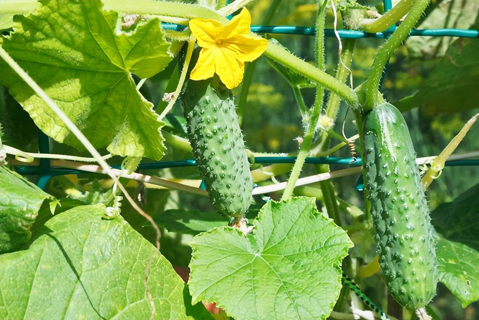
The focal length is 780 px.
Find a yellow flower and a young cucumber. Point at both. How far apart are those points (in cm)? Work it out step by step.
Yellow flower: pixel (225, 48), depth ~ 38.5 cm
Young cucumber: pixel (399, 208), depth ~ 39.2 cm
Difference in the image plane ~ 11.9 cm
Depth difference = 39.2 - 38.5 = 0.7 cm
Total distance = sqrt(difference in the image plane**2 + depth difference**2) = sqrt(11.9**2 + 0.7**2) = 11.9 cm
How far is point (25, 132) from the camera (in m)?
0.460
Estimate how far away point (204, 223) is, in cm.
46.4
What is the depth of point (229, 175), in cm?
38.8
